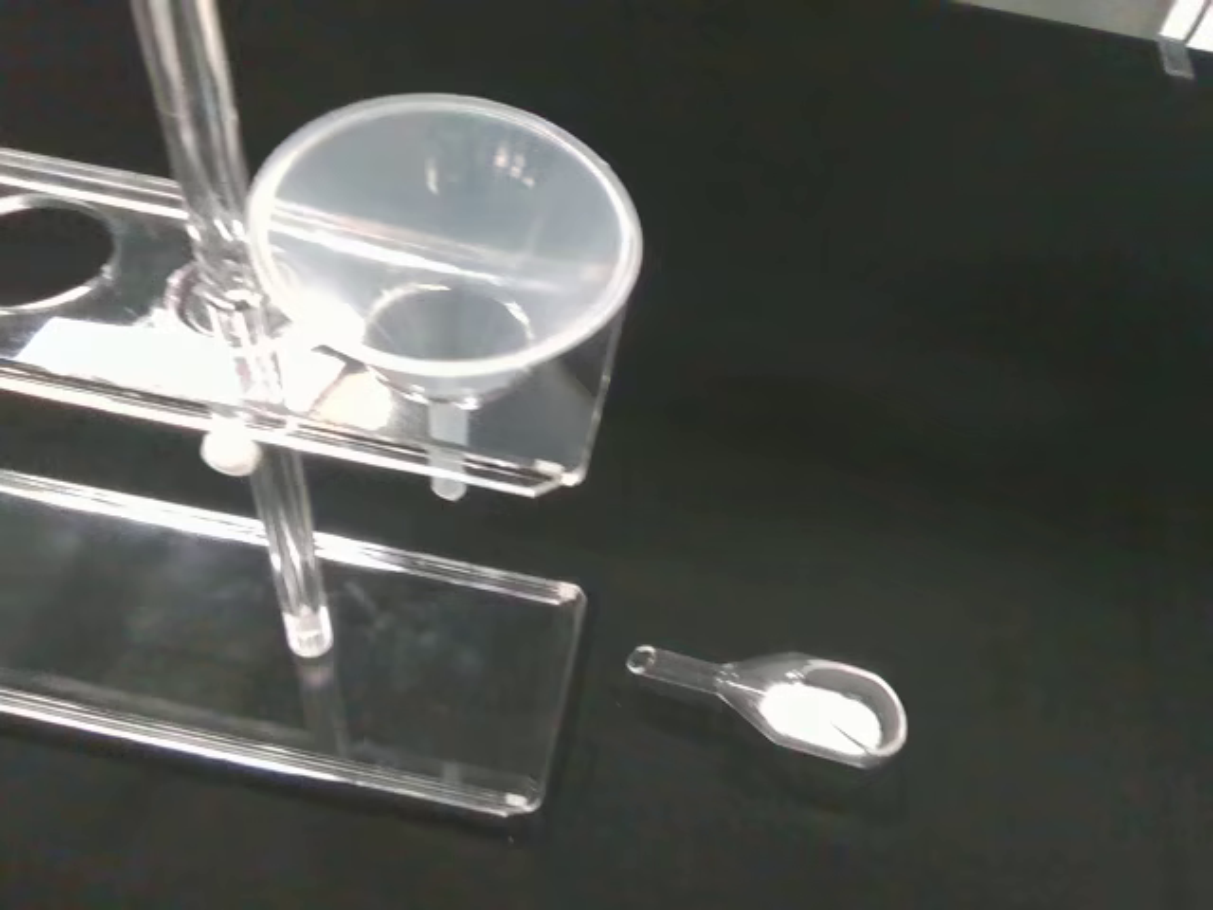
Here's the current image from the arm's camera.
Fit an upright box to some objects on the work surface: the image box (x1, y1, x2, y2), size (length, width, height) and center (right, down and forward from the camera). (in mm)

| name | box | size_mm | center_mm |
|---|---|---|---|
| clear glass weighing scoop | [627, 646, 908, 768] | [107, 32, 17] | [62, 93, 447] |

